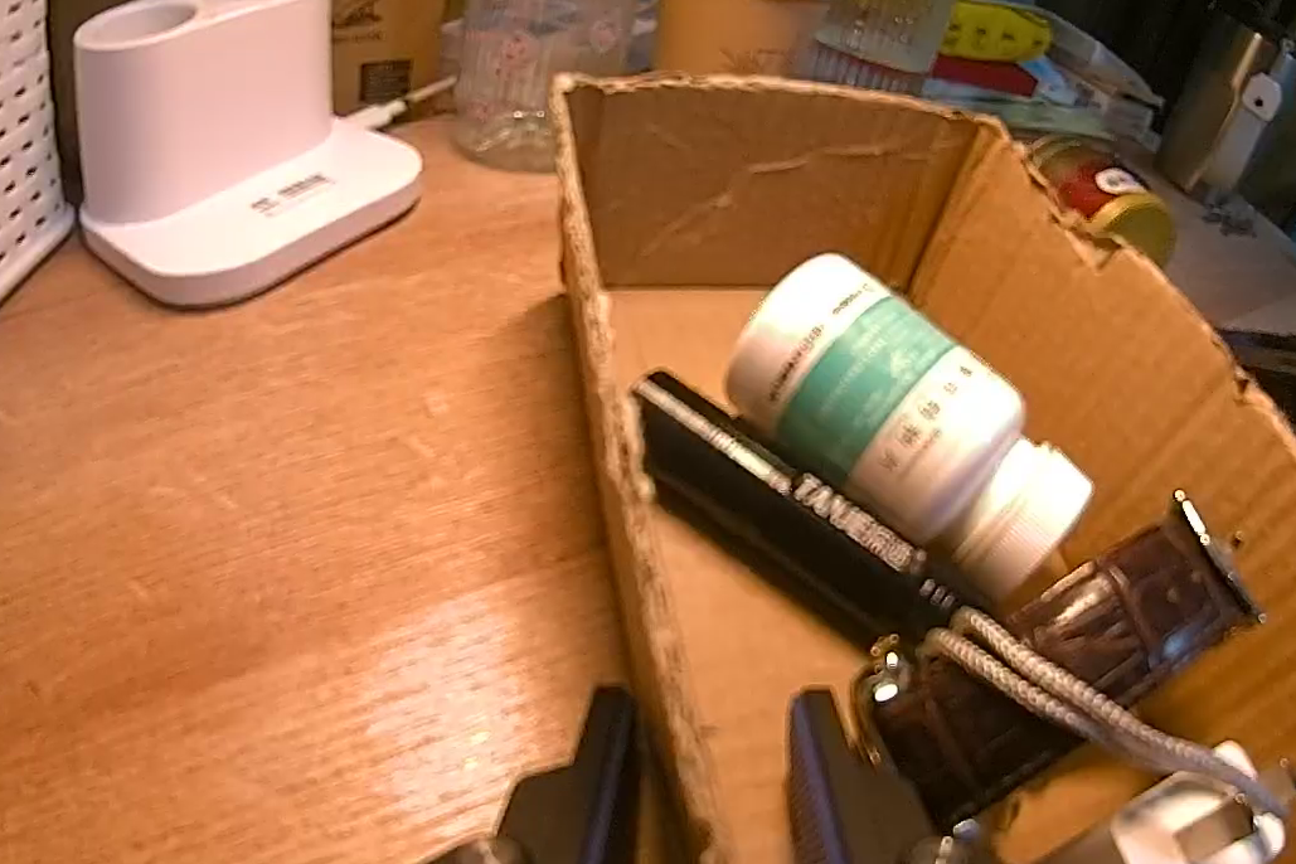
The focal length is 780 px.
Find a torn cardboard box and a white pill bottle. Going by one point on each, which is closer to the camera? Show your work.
Torn cardboard box: at (698, 188), depth ≈ 19.2 cm
White pill bottle: at (838, 369), depth ≈ 14.6 cm
Compare the depths: 14.6 < 19.2
Closer: white pill bottle
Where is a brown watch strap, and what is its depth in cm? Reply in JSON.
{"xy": [1153, 602], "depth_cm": 10.9}
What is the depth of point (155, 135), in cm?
15.8
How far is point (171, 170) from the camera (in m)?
0.169
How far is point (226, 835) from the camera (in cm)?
10.2
